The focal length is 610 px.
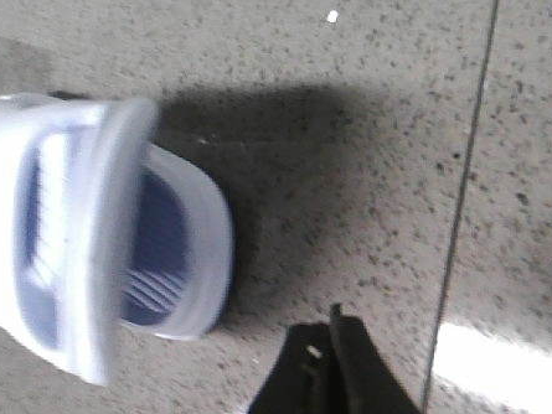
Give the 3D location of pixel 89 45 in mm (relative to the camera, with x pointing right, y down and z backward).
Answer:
(-111, -97, -378)

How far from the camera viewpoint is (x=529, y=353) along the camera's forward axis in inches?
6.77

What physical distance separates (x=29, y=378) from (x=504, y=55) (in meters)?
0.34

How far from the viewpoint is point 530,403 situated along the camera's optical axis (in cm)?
17.1

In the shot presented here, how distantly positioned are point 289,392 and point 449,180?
12.6cm

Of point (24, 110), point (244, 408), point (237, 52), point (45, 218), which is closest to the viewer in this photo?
point (45, 218)

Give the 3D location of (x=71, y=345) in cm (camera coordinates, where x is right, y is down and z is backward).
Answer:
(-5.9, 4.0, -18.2)

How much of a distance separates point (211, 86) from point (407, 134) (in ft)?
0.38

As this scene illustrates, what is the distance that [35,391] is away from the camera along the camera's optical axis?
0.39 meters

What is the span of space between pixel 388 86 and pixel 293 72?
5.0 centimetres

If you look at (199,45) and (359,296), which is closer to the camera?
(359,296)

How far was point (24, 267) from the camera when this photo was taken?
20.1 cm

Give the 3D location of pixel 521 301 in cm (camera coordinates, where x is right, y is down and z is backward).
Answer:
(7.2, 2.8, -17.5)

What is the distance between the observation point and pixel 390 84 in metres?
0.21

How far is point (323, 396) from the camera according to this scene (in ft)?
0.29

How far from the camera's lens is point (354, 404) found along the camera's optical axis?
8.3 cm

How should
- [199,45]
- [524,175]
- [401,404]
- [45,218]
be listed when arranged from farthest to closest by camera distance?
[199,45]
[45,218]
[524,175]
[401,404]

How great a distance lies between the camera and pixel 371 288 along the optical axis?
21.3cm

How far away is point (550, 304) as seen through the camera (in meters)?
0.17

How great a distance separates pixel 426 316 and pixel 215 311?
0.322 feet

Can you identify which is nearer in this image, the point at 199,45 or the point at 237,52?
the point at 237,52

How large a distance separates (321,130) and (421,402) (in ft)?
0.35

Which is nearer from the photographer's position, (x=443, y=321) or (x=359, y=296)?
(x=443, y=321)
